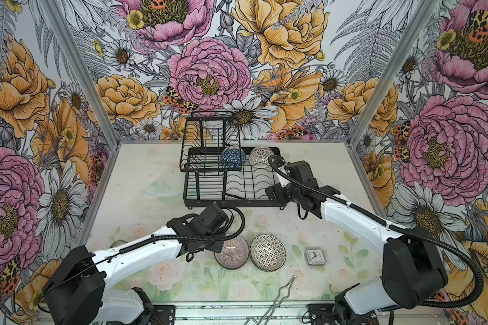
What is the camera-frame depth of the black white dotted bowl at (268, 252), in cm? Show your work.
Edge pixels: (268, 233), (268, 271)
True size ≈ 12.0 cm
Size in the image = 271 - 233 = 38 px
Focal length ≈ 250 px
Distance from the camera = focal length * true size / size in the image = 250 * 12.0 / 38 = 78.9 cm
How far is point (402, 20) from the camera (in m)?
0.861
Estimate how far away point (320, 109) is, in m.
1.142
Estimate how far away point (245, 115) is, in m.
1.168
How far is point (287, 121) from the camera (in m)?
1.192
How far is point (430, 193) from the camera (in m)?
0.818
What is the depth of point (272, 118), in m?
1.180
